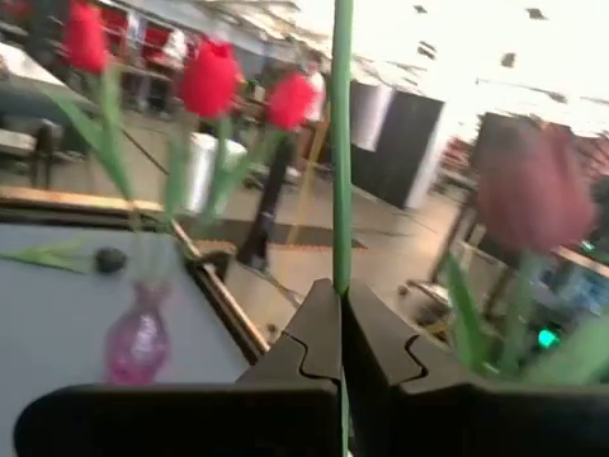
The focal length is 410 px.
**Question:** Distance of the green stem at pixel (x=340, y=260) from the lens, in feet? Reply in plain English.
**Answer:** Somewhere near 0.4 ft.

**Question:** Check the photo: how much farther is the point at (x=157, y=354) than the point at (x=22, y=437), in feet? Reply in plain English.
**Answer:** I'd say 1.2 ft.

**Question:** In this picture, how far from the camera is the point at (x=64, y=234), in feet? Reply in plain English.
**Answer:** Roughly 2.1 ft.

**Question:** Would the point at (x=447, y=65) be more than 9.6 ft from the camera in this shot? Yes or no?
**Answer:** Yes.

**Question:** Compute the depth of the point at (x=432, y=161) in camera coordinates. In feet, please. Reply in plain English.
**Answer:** Close to 15.0 ft.

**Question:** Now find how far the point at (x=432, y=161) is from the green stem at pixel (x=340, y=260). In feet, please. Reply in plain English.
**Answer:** My estimate is 15.5 ft.

